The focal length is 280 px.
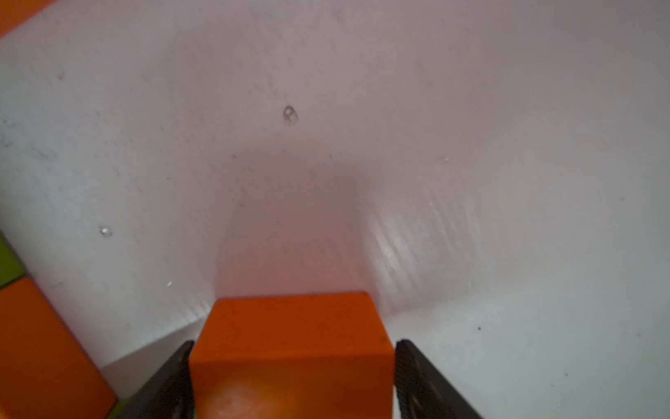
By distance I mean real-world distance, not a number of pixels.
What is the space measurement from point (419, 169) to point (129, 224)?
0.347 feet

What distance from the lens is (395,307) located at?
11.6cm

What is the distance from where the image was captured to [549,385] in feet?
0.445

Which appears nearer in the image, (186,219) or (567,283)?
(186,219)

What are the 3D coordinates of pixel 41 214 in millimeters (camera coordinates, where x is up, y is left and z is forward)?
(-2, 103, 85)

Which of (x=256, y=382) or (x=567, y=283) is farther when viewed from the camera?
(x=567, y=283)

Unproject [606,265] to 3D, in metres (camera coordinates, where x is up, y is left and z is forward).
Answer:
(-0.020, -0.104, 0.122)

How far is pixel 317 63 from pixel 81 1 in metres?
0.074

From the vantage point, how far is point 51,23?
0.073 metres

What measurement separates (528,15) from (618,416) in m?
0.166

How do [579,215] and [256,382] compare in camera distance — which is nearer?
[256,382]

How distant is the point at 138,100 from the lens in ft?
0.270

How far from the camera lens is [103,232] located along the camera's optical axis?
9.0 centimetres

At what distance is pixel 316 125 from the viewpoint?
9.3cm

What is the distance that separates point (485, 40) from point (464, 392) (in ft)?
0.430

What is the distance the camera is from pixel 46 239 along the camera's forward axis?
0.087 m

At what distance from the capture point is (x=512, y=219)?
112 millimetres

